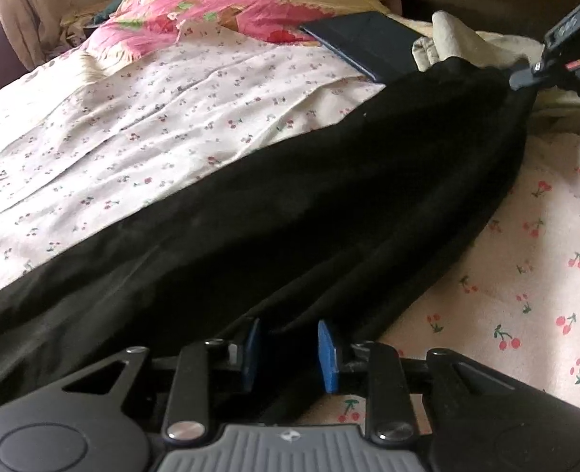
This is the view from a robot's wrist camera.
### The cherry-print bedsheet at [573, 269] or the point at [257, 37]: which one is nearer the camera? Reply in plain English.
the cherry-print bedsheet at [573, 269]

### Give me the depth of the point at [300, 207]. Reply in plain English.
Approximately 17.9 centimetres.

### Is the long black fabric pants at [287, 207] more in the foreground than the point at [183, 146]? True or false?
True

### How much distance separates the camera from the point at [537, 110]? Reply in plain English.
The point at [537, 110] sits about 25.9 centimetres away.

